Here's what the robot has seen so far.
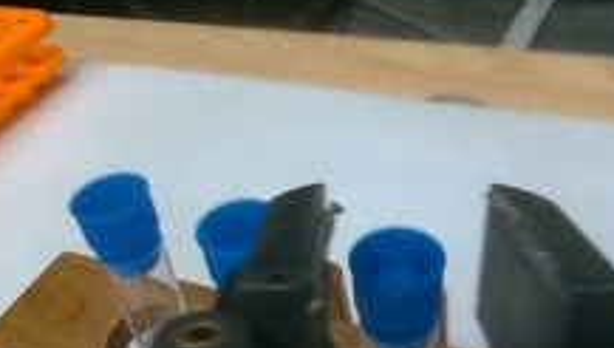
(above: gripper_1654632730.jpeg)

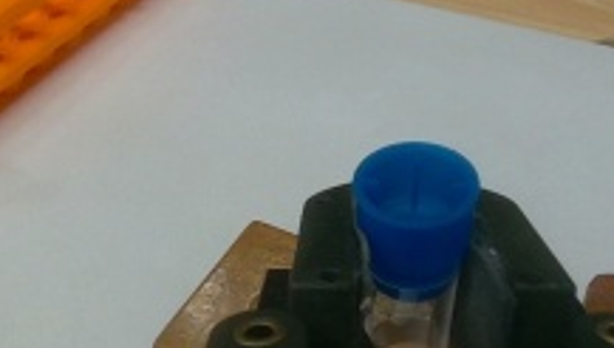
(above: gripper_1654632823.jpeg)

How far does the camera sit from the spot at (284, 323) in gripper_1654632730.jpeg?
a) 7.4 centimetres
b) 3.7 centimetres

a

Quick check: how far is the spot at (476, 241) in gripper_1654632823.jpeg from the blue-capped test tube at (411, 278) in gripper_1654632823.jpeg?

1.4 centimetres

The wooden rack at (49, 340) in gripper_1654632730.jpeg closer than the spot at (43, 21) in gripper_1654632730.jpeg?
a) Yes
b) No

a

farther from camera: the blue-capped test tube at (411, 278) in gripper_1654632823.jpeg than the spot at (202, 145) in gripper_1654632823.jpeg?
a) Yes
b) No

b

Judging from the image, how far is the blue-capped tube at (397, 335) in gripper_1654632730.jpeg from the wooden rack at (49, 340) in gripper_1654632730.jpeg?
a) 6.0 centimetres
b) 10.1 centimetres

b

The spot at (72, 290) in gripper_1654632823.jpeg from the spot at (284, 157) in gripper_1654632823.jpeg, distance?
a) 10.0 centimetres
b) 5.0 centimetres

a

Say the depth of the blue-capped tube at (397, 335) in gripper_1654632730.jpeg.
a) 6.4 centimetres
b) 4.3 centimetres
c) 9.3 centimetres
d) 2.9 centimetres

c

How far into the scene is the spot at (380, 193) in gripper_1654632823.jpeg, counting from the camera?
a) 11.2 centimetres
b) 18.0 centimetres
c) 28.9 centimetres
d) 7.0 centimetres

d

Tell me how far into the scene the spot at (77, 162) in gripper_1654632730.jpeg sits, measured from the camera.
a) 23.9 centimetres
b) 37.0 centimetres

b

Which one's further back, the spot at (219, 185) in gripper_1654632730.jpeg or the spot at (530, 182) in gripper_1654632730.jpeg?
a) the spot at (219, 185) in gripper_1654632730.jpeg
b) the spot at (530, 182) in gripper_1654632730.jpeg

a

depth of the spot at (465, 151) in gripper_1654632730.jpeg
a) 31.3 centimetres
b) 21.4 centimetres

a

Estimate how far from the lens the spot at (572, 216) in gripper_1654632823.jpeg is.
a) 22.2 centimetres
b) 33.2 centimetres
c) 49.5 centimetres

a

